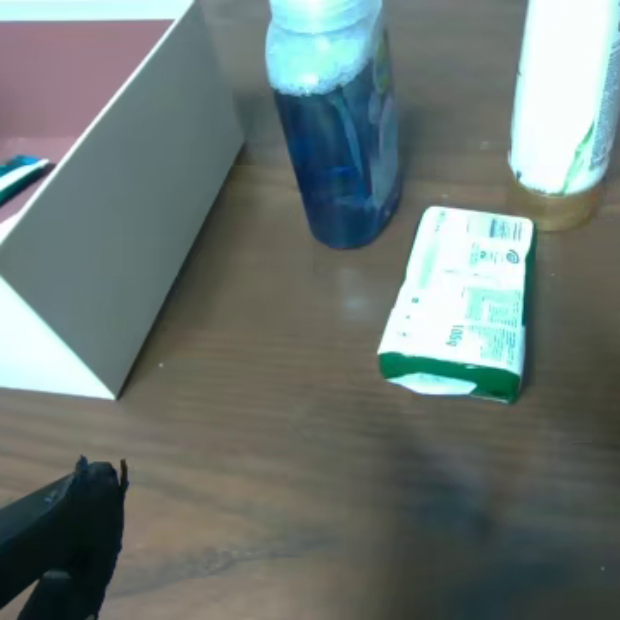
1. I want to add a text label beside the white bottle at column 576, row 52 on its side facing the gripper. Should it go to the right or left of the white bottle at column 576, row 52?
left
2. Trading the positions of the blue bottle at column 331, row 80 and the white bottle at column 576, row 52, which of them, the blue bottle at column 331, row 80 or the white bottle at column 576, row 52, moves to the left?
the white bottle
